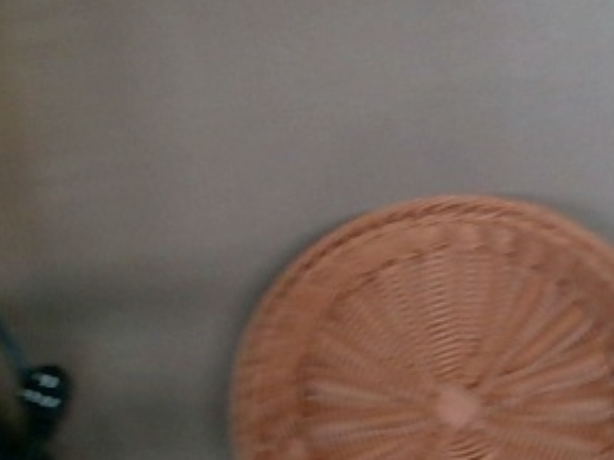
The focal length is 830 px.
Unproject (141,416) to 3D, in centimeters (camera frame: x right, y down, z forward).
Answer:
(-12.3, 13.9, 61.0)

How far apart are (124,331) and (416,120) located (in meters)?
0.26

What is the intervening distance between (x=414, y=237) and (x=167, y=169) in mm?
179

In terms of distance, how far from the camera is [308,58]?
557 mm

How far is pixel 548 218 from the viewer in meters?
0.49

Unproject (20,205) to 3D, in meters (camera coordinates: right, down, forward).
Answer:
(-0.205, -0.016, 0.602)

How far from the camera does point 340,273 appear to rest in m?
0.54

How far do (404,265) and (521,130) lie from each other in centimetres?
11.6

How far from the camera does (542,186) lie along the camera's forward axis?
1.783 feet

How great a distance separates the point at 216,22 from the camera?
56.4 centimetres

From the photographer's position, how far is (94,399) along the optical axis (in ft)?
2.01

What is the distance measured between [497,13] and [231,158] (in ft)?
0.65

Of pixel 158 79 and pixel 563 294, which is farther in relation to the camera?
pixel 158 79

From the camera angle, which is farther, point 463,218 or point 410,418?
point 410,418

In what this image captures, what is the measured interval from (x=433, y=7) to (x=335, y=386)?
0.852 feet

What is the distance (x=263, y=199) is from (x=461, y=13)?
177mm

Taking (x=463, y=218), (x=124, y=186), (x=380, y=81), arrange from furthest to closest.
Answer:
(x=124, y=186), (x=380, y=81), (x=463, y=218)

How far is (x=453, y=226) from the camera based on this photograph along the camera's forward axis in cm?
52.2

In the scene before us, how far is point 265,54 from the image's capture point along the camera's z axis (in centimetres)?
56.1

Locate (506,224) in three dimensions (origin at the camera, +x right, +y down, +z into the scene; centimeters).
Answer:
(12.3, -0.3, 50.6)

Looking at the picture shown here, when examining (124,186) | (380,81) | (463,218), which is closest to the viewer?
(463,218)

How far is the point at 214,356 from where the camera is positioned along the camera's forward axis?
1.951 ft
